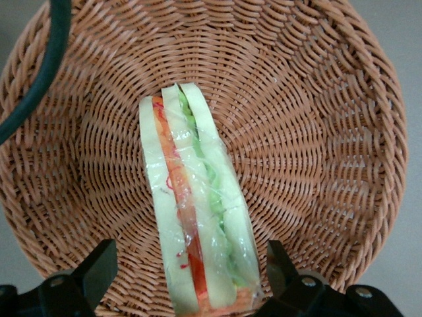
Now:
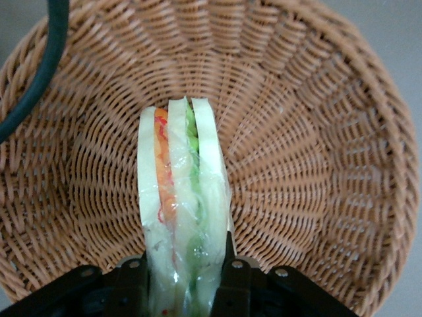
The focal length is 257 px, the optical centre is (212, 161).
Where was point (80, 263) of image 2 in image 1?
[93, 234]
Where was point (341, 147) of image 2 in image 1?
[334, 113]
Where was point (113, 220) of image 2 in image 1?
[121, 192]
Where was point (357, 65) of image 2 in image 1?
[343, 29]
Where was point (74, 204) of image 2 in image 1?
[84, 179]
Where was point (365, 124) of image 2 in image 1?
[355, 87]
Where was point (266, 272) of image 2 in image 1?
[266, 237]
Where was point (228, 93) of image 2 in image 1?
[224, 66]
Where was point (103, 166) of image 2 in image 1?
[110, 142]
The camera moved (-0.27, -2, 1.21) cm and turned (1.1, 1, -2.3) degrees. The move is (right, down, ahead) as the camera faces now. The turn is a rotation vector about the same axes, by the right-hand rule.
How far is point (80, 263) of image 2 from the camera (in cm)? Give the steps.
In image 1: (93, 234)
Lens distortion: small
With the camera's turn undone = (93, 234) rotated by (-1.1, -1, 2.3) degrees = (84, 235)
Parallax in y = 235 - 263 = -28 px
Pixels from centre = 235 - 161 = 74 px
Depth = (focal length * move down - pixels from centre * move ahead) / parallax = (257 * (-2) - 74 * 1.21) / (-28) = (-514 - 89.54) / (-28) = -603.54 / (-28) = 21.6 cm
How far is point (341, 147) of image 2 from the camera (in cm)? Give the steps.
In image 1: (334, 113)
Lens distortion: small
With the camera's turn undone = (334, 113) rotated by (-1.1, -1, 2.3) degrees = (330, 123)
Parallax in y = 123 - 147 = -24 px
Pixels from centre = 123 - 161 = -38 px
Depth = (focal length * move down - pixels from centre * move ahead) / parallax = (257 * (-2) - (-38) * 1.21) / (-24) = (-514 - (-45.98)) / (-24) = -468.02 / (-24) = 19.5 cm
